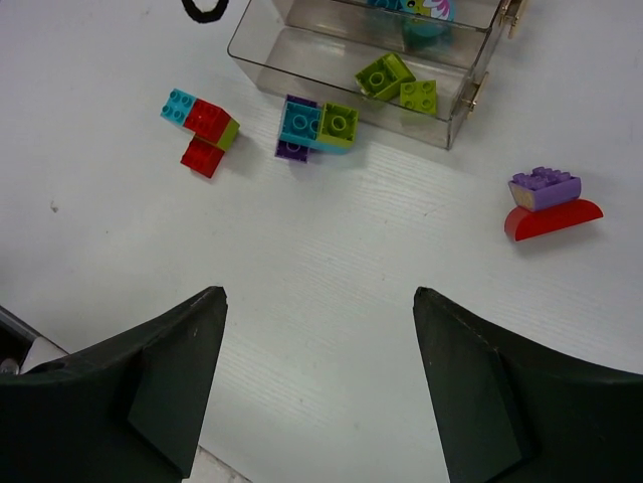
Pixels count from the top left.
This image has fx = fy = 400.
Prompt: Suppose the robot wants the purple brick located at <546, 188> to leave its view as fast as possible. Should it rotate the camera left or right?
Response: left

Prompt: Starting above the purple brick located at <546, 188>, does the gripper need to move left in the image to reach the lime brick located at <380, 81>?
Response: yes

